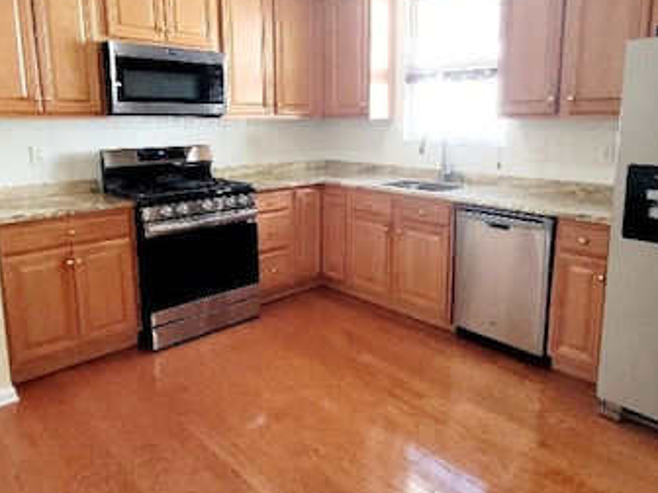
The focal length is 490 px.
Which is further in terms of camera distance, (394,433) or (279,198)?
(279,198)

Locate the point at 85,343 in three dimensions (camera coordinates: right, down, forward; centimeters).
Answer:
(-136, 52, 289)

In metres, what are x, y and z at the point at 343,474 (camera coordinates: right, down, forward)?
(0.07, 0.88, 2.06)

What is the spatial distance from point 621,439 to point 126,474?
210 centimetres

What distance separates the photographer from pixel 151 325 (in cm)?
303

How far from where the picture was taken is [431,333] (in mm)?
3284

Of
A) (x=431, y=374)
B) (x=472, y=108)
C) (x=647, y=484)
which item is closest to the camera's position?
(x=647, y=484)

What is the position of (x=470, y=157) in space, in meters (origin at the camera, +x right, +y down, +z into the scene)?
(1.04, -0.67, 3.49)

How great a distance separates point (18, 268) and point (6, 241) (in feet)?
0.51

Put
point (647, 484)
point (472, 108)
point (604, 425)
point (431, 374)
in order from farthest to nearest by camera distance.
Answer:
point (472, 108) → point (431, 374) → point (604, 425) → point (647, 484)

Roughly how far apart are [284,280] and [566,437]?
2153 millimetres

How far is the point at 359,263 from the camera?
370 centimetres

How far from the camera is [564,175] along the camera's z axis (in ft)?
9.93

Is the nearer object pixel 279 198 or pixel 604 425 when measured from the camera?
pixel 604 425

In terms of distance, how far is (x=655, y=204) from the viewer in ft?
6.73

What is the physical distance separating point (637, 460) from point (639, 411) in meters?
0.25

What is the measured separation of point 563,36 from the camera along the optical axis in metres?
2.58

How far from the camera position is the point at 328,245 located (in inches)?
155

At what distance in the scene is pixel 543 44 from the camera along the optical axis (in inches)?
105

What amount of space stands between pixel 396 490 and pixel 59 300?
1.97m

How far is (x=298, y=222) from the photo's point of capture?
3.79 meters

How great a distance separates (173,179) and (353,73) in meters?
1.61

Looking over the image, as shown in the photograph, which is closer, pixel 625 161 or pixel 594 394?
pixel 625 161
